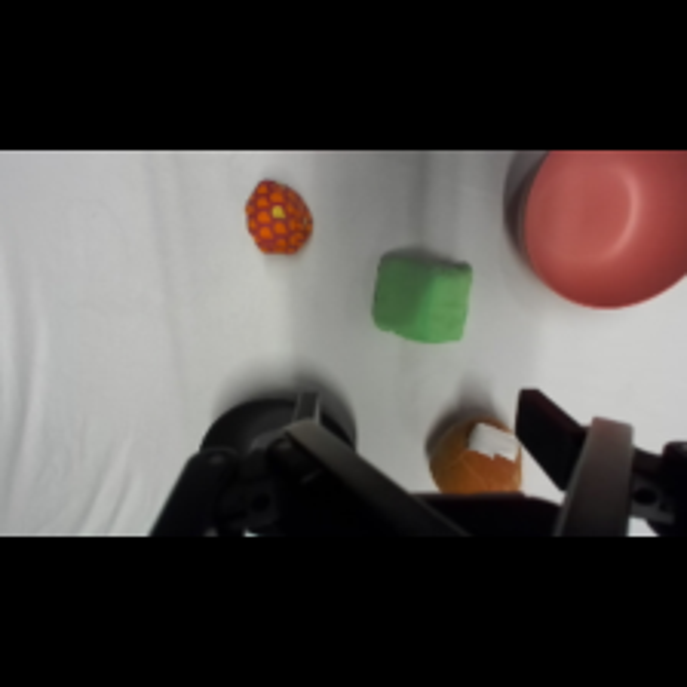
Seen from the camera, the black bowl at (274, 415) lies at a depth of 15.4 inches.
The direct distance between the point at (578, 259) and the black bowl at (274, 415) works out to 14.2 inches.
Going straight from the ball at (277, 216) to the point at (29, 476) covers 18.4 inches.
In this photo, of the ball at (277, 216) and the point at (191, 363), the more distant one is the point at (191, 363).
